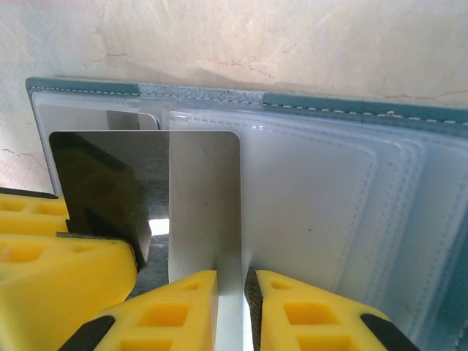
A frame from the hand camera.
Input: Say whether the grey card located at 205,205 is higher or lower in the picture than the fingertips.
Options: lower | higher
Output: higher
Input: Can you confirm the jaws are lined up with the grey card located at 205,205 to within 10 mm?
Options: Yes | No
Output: No
